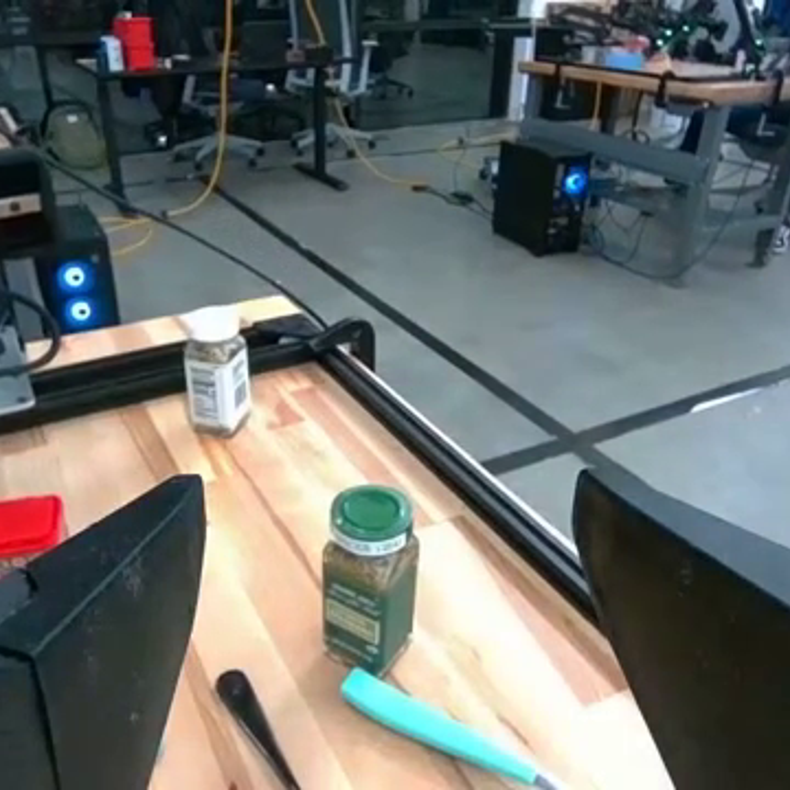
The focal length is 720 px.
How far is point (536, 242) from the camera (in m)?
3.564
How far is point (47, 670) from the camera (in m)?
0.062
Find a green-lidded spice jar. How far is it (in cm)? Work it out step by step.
Pixel: (374, 547)
Edge pixels: (323, 580), (415, 580)
Size in pixels = 415 - 323 = 92 px
Physical size ≈ 5.1 cm
Distance from the camera = focal length · physical size / size in pixels = 720 · 5.1 / 92 = 39.9 cm
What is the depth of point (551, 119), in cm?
364.6
